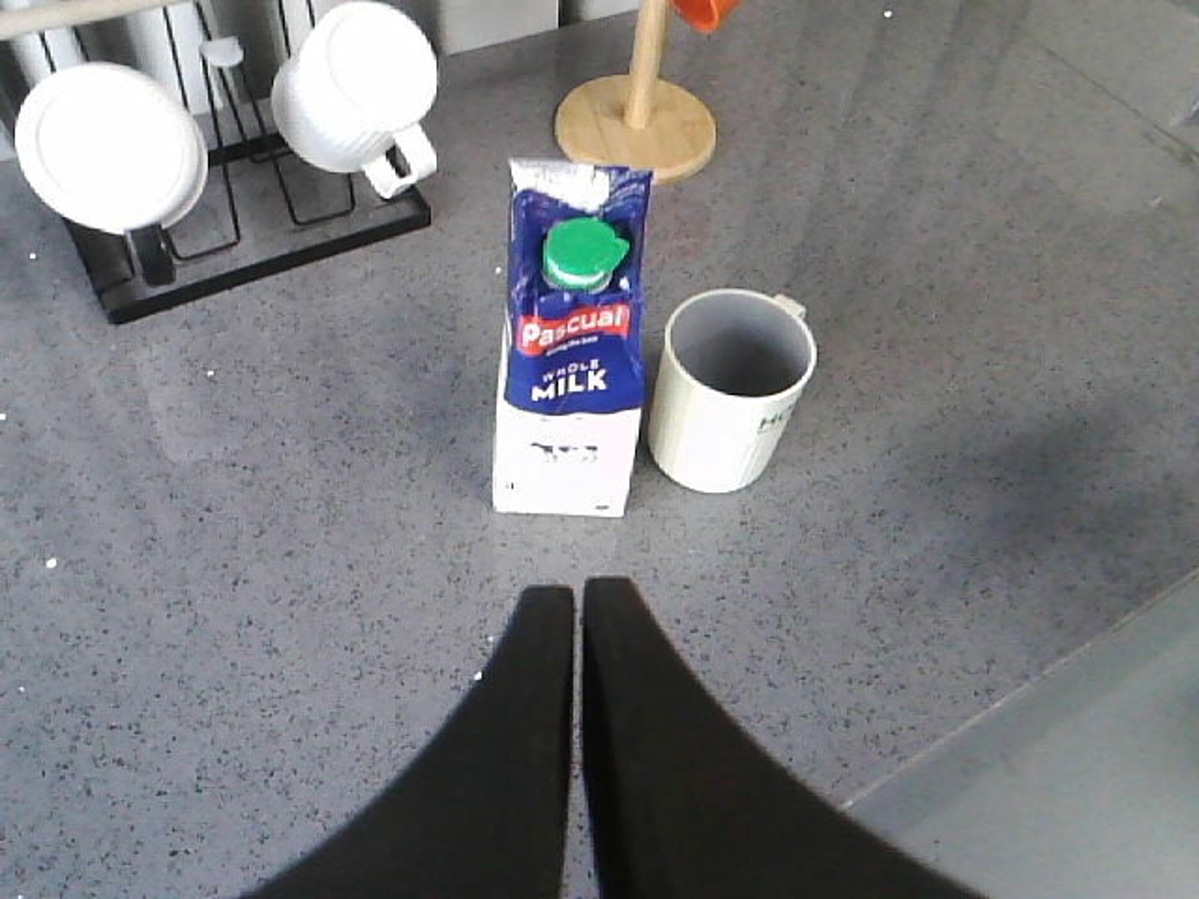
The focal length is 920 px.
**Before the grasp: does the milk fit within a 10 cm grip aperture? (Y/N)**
Y.

